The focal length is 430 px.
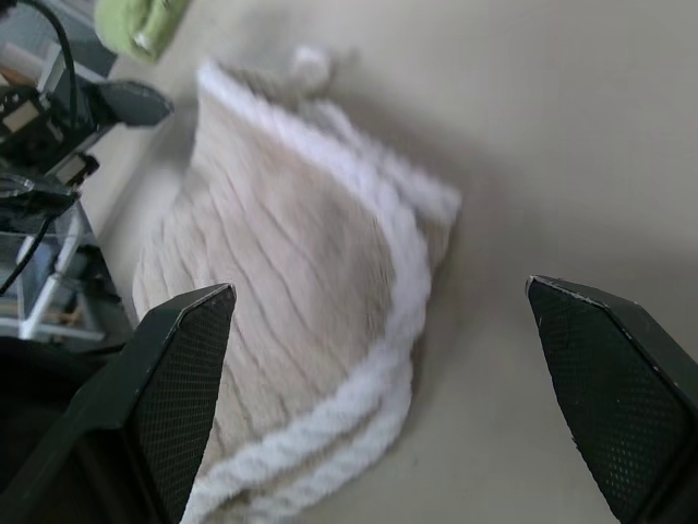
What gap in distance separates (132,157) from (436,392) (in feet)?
1.239

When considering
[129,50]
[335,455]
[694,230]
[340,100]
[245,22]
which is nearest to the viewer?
[694,230]

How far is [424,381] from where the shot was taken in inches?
4.85

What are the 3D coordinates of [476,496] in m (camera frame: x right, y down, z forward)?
(0.033, 0.058, 0.105)

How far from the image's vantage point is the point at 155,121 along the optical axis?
0.246 metres

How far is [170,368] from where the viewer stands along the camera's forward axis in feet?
0.215

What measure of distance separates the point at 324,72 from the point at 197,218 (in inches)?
3.70

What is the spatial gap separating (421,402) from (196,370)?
0.229ft

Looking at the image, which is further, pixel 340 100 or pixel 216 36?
pixel 216 36

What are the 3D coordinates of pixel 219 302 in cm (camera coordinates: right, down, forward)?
(-2.6, 0.9, 9.2)

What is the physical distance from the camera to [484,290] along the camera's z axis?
0.118m

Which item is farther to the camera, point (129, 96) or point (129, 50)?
point (129, 50)

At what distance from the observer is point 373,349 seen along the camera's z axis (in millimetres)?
131

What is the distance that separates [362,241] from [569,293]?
0.228 feet

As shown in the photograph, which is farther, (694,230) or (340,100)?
(340,100)

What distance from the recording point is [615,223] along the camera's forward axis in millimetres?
102

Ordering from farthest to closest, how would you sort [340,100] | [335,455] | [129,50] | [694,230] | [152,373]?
[129,50] → [340,100] → [335,455] → [694,230] → [152,373]

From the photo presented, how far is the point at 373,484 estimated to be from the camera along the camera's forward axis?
0.416 feet

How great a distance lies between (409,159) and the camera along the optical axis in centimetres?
14.4

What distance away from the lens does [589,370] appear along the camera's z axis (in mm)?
76

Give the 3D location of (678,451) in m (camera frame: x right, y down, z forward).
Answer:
(0.045, 0.026, 0.058)

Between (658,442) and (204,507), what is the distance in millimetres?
146

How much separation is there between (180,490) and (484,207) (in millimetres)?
102
